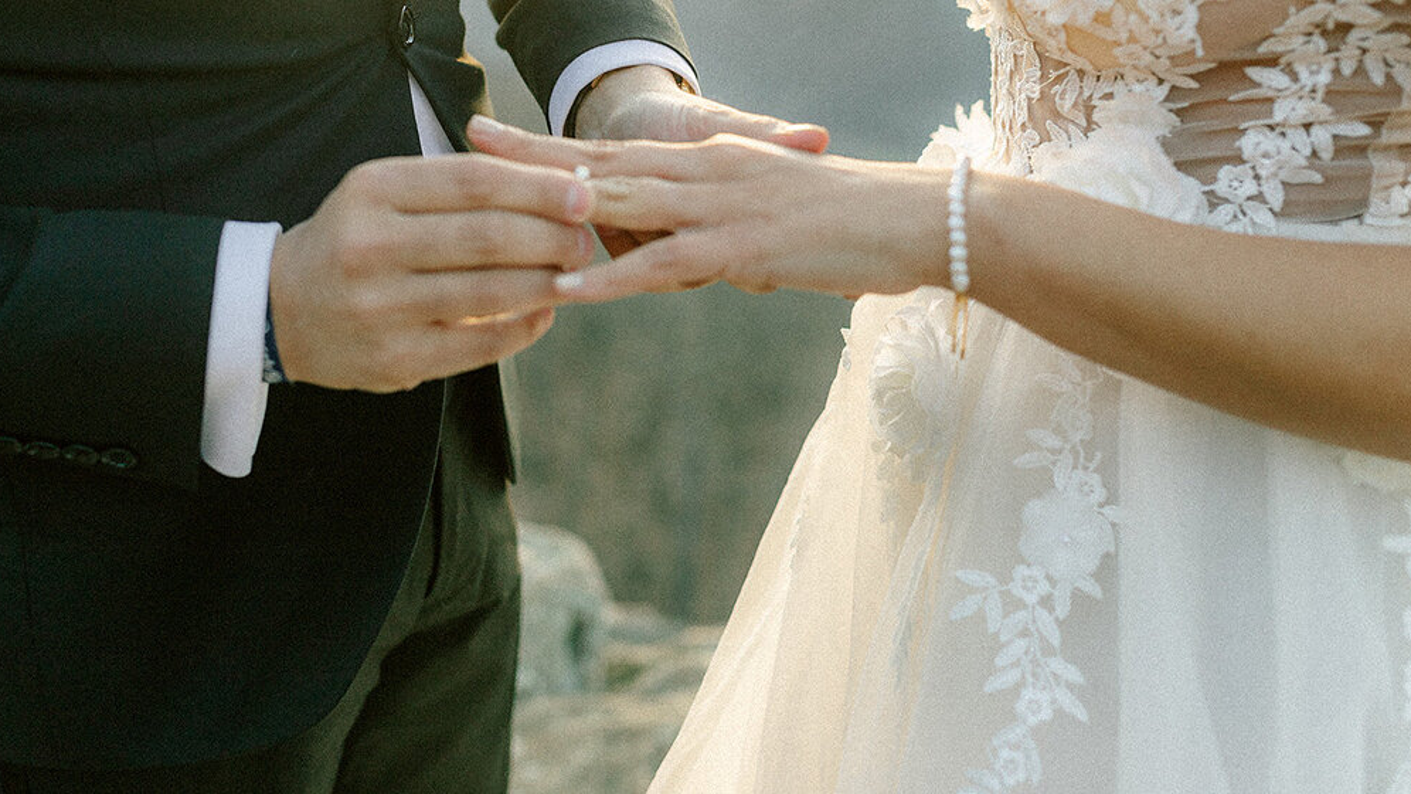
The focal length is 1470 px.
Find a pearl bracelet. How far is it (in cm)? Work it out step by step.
Pixel: (959, 254)
Endpoints: (959, 159), (959, 356)
Span in pixels = 356 − 159 = 197 px
True span ≈ 7.3 cm
Depth = focal length × true span ÷ span in pixels = 1470 × 7.3 ÷ 197 = 54.5 cm
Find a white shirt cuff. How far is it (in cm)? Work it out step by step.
Pixel: (237, 349)
Endpoints: (225, 475), (247, 223)
Span in pixels = √((247 − 225)² + (475 − 223)²) = 253 px
True span ≈ 9.5 cm
Depth = focal length × true span ÷ span in pixels = 1470 × 9.5 ÷ 253 = 55.2 cm
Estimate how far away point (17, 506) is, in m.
0.608
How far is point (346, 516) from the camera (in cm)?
66.0
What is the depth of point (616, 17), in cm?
76.8
